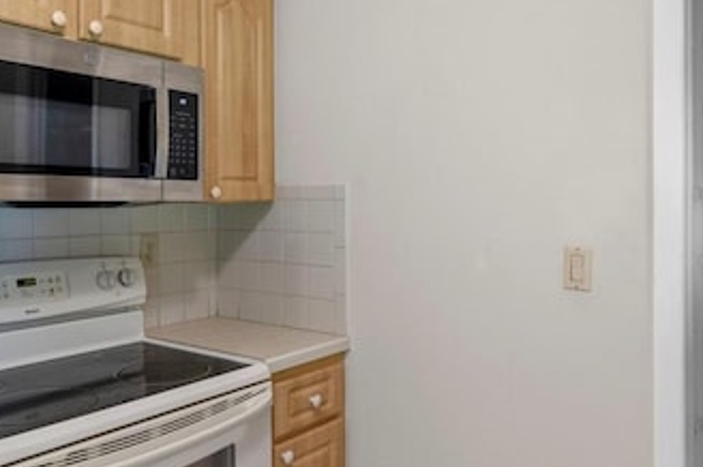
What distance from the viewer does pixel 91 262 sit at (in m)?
1.98

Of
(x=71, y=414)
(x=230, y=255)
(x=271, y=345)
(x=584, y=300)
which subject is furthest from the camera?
(x=230, y=255)

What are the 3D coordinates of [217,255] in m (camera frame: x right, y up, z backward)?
(-0.50, -0.08, -2.46)

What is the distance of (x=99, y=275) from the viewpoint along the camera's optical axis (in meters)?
1.99

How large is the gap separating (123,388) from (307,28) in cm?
127

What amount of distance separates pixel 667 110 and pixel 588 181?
251mm

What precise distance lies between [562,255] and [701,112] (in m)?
0.66

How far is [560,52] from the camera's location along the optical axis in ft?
5.44

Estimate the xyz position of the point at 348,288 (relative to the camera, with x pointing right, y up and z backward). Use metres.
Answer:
(-0.01, -0.17, -2.11)

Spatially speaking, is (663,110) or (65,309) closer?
(663,110)

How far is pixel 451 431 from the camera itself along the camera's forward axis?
1.91 metres

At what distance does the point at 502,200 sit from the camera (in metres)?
1.77

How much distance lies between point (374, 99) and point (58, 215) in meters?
1.02

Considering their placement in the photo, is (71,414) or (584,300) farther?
(584,300)

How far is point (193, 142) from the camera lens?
74.6 inches

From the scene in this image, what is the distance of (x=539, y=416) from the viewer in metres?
1.74

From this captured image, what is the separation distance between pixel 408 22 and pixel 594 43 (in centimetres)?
56

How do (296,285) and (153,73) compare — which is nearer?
(153,73)

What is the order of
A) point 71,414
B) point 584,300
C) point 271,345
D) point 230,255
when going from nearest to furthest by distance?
point 71,414 → point 584,300 → point 271,345 → point 230,255

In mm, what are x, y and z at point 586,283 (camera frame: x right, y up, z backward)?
(583, -124, -1645)

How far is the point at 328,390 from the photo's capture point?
2056 millimetres

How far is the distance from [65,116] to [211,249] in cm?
97

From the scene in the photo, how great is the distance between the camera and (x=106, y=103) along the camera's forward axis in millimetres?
1651
